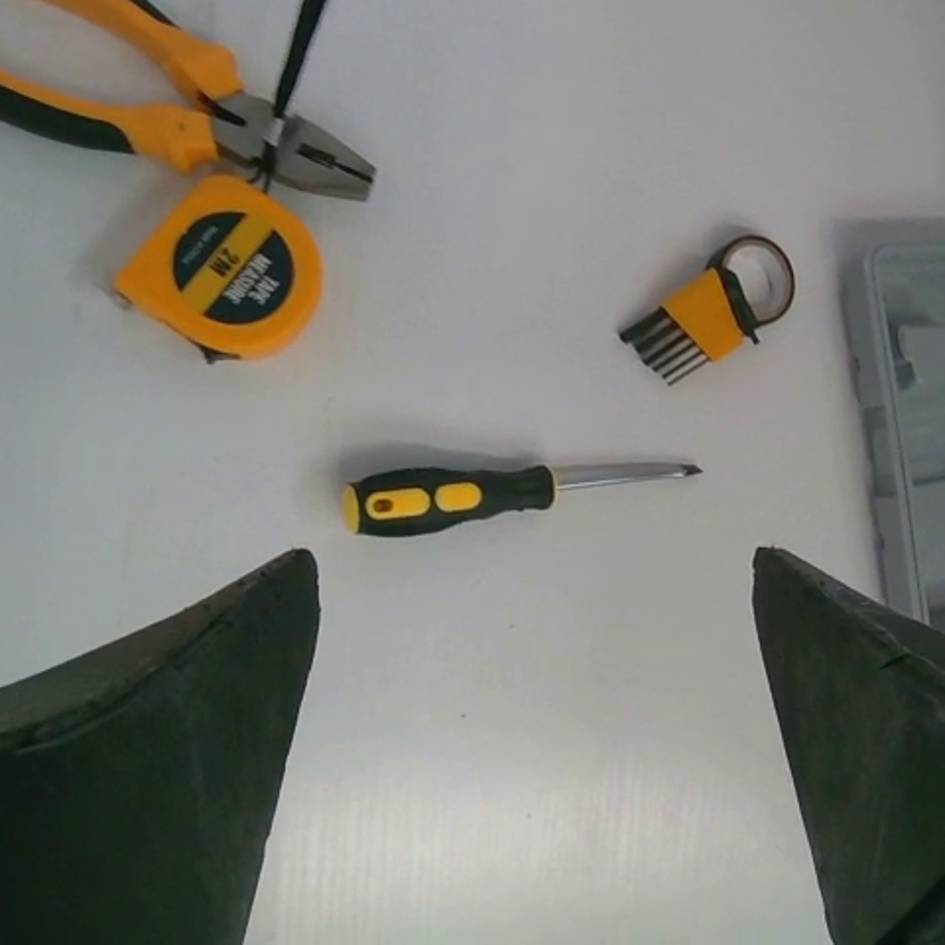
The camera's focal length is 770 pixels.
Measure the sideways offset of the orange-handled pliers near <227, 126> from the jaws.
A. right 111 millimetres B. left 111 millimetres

B

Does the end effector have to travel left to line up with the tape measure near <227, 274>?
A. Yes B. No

A

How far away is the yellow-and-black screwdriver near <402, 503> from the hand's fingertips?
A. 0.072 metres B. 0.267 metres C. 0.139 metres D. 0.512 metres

C

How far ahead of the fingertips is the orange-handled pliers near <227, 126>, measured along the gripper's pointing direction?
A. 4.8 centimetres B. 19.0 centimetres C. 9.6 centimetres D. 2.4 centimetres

B

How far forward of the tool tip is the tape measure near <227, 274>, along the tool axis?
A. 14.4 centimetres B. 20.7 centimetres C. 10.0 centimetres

A

